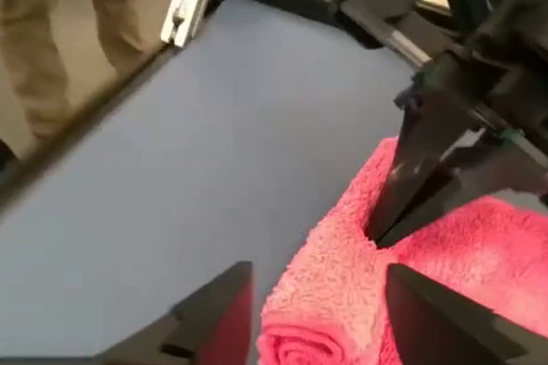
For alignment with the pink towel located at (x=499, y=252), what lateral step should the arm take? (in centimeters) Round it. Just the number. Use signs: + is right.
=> +11
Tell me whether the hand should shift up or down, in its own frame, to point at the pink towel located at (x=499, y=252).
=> down
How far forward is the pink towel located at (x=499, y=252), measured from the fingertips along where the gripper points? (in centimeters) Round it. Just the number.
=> 10
